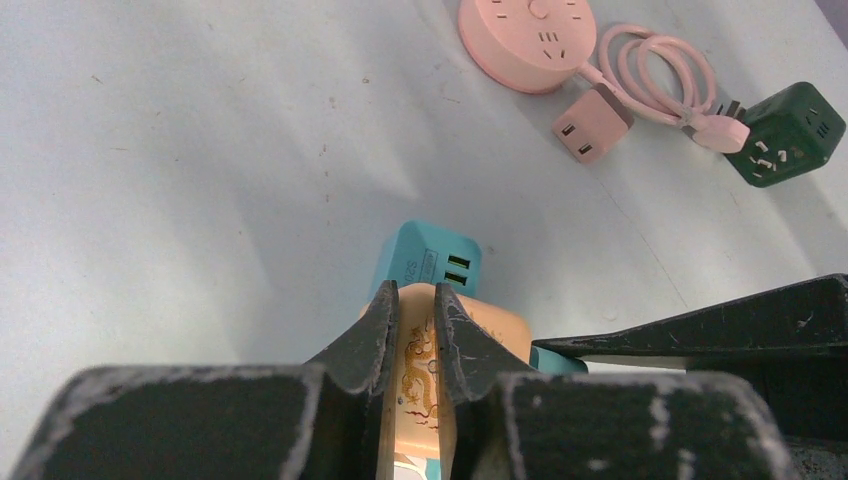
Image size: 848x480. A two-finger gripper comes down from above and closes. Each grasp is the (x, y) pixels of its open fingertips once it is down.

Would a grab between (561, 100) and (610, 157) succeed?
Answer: Yes

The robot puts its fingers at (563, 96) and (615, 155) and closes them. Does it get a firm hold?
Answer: Yes

